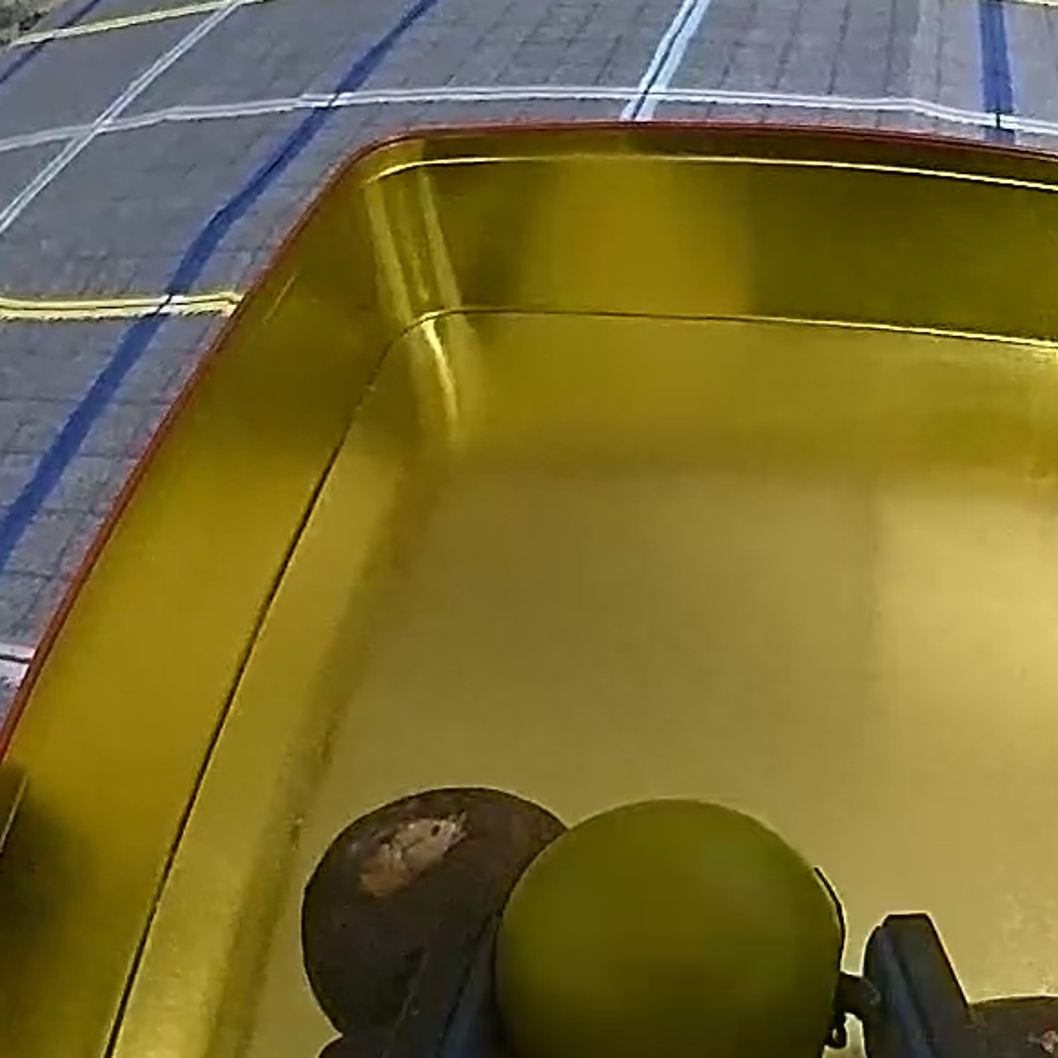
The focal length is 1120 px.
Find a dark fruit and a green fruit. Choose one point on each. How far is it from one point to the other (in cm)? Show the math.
Dark fruit: at (420, 875), depth ≈ 13.6 cm
Green fruit: at (672, 940), depth ≈ 10.1 cm
Difference in the image plane ≈ 3.2 cm
Depth difference = 13.6 − 10.1 = 3.5 cm
Total distance = √(difference in the image plane² + depth difference²) = √(3.2² + 3.5²) = 4.7 cm
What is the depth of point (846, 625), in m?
0.186
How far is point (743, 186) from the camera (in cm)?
20.2
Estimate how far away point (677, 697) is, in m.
0.180
